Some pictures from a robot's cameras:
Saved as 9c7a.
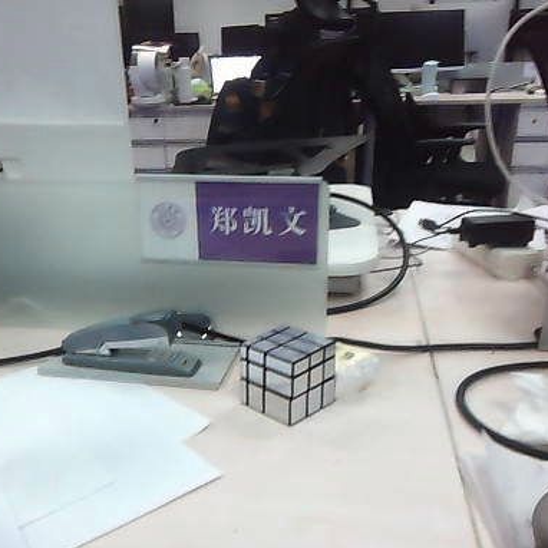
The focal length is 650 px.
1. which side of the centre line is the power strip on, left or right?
Right
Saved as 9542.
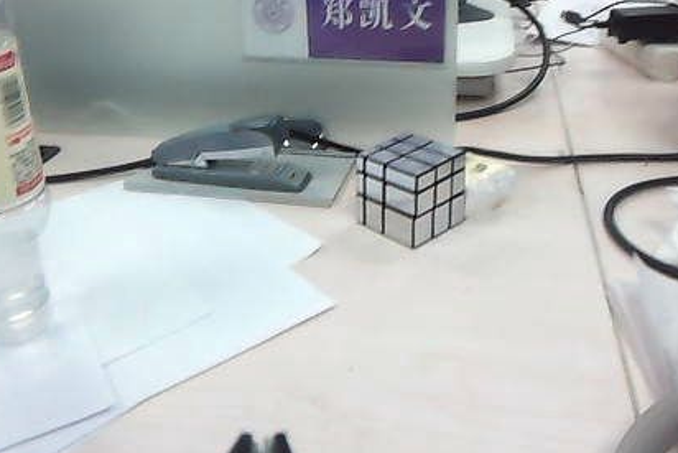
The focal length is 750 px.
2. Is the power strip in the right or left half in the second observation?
Right
